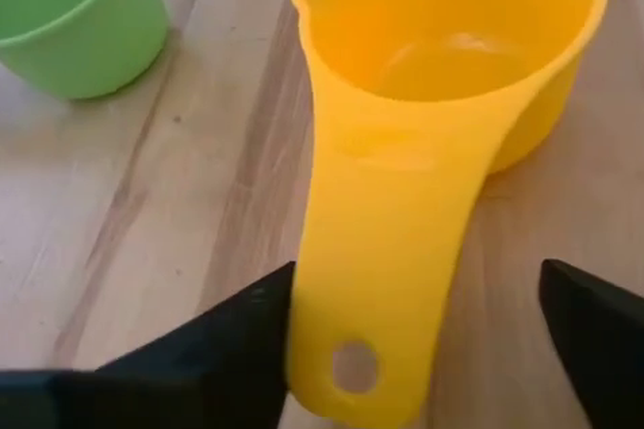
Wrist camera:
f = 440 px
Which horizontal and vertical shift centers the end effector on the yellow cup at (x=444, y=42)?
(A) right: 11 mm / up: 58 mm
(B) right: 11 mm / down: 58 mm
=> (A)
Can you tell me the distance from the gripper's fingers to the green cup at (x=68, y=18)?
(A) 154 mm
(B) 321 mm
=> (A)
